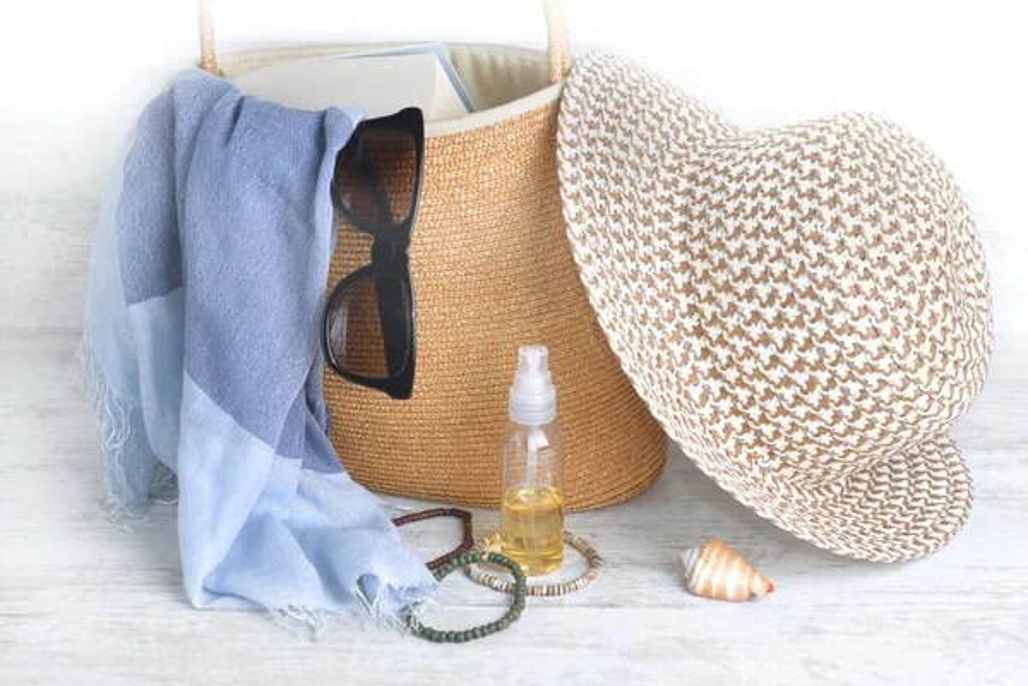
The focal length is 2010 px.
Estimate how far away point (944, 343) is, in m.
1.048
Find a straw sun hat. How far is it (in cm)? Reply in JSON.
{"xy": [785, 304], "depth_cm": 103.8}
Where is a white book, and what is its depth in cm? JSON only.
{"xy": [367, 83], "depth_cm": 115.2}
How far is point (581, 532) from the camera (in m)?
1.135
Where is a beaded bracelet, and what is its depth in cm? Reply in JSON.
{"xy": [540, 587], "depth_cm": 105.8}
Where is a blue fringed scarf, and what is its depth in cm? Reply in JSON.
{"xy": [233, 355], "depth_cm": 105.3}
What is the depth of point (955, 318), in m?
1.054
